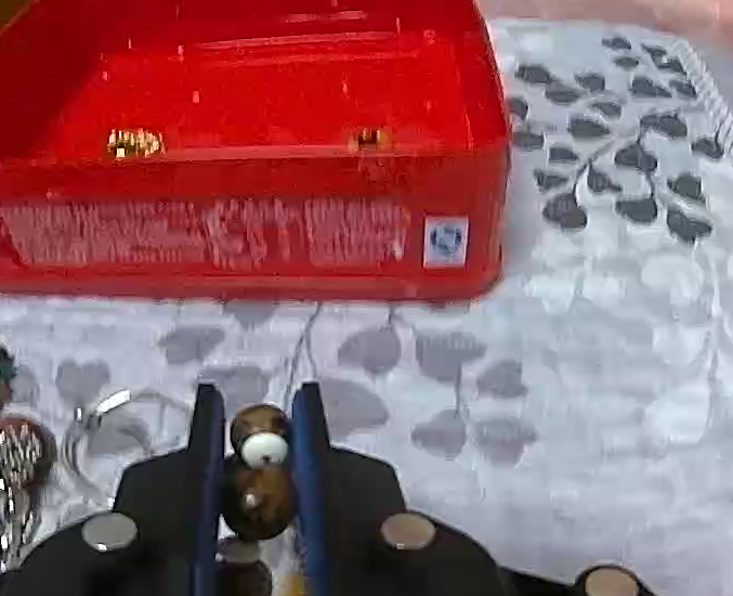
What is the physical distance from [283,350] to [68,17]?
28.1 centimetres

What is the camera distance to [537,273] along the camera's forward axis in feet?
0.84

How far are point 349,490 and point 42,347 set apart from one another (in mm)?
191

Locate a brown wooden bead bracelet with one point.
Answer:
(256, 500)

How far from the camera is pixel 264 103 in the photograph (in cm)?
35.4

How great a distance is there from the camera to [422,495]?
0.20 m

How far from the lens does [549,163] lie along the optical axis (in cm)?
30.5

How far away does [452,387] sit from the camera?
222mm

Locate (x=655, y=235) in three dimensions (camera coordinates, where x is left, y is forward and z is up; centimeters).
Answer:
(-12.6, 26.8, 2.4)

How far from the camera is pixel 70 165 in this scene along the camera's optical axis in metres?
0.20

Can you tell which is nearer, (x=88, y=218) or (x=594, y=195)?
(x=88, y=218)

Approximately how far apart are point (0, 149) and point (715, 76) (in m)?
0.42

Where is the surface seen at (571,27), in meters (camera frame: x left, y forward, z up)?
(-0.141, 0.403, 0.174)

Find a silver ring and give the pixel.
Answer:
(115, 418)

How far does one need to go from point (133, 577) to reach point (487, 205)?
0.563ft

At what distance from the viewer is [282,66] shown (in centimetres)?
38.2

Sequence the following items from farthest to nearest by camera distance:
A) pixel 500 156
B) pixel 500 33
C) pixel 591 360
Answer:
pixel 500 33 > pixel 591 360 > pixel 500 156

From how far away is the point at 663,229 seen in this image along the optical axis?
0.888 ft

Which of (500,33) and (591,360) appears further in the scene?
(500,33)
